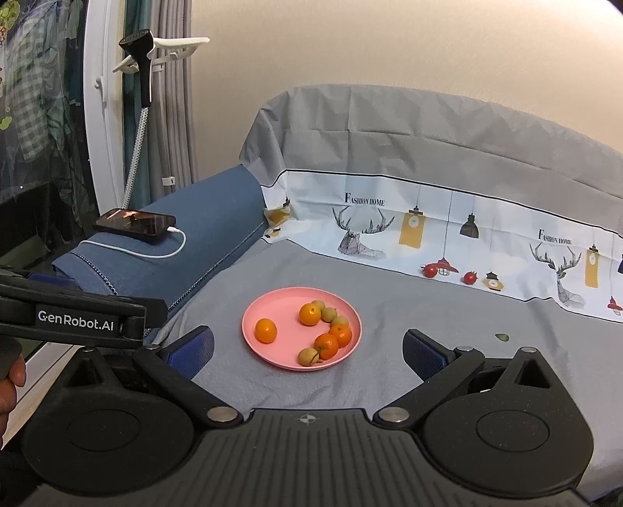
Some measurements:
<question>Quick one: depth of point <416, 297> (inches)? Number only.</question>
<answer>23.0</answer>
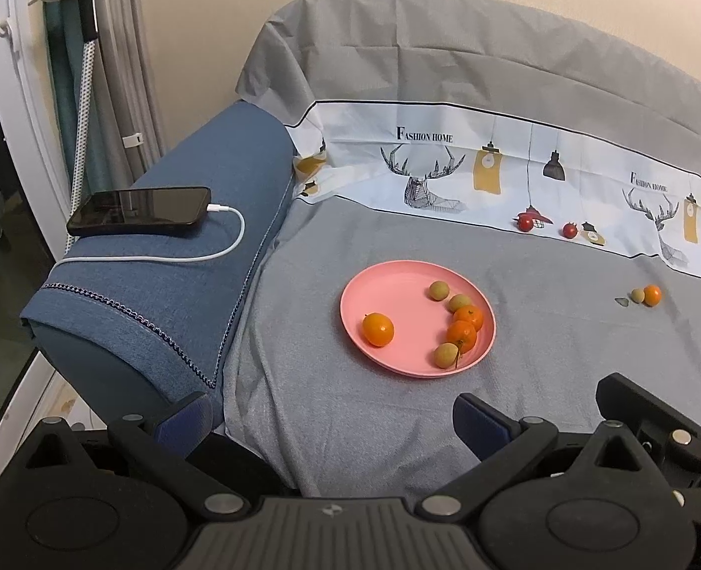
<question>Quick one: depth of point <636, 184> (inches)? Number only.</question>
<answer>27.8</answer>
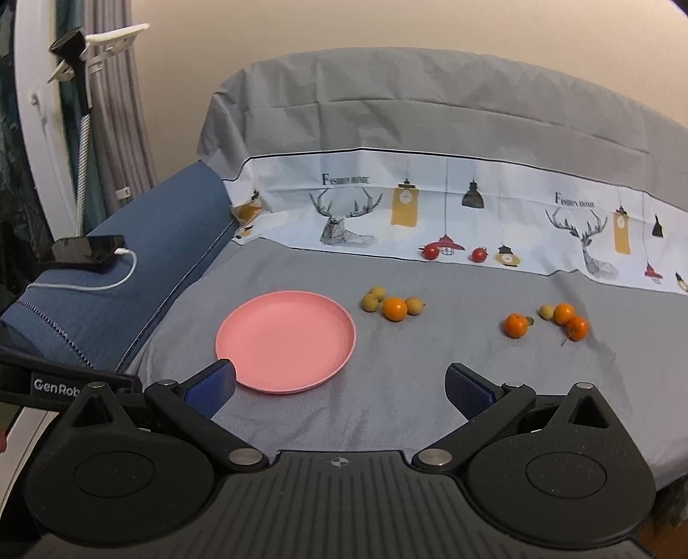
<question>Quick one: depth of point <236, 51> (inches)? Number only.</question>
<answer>29.8</answer>
